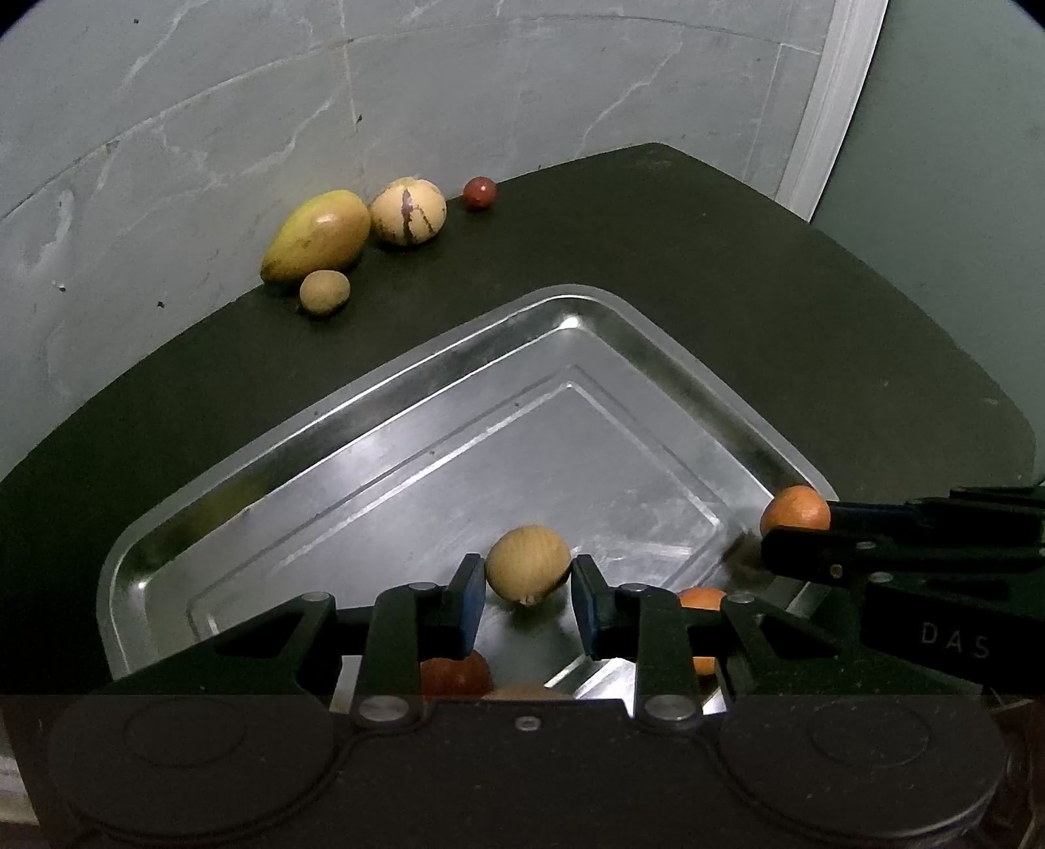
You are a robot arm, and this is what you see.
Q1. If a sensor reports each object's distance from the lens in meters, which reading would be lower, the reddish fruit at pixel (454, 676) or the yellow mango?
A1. The reddish fruit

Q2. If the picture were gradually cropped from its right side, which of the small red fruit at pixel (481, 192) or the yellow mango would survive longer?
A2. The yellow mango

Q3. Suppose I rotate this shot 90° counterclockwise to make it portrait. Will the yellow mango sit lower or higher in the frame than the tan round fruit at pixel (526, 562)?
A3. Lower

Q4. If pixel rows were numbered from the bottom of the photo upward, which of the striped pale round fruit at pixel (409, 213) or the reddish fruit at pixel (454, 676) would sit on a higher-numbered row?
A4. The striped pale round fruit

